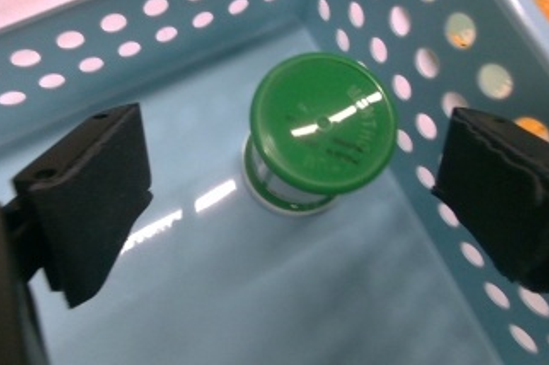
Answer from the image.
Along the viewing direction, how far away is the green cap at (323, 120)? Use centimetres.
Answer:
Approximately 9.8 centimetres.
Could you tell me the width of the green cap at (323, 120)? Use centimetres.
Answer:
Just about 3.9 centimetres.
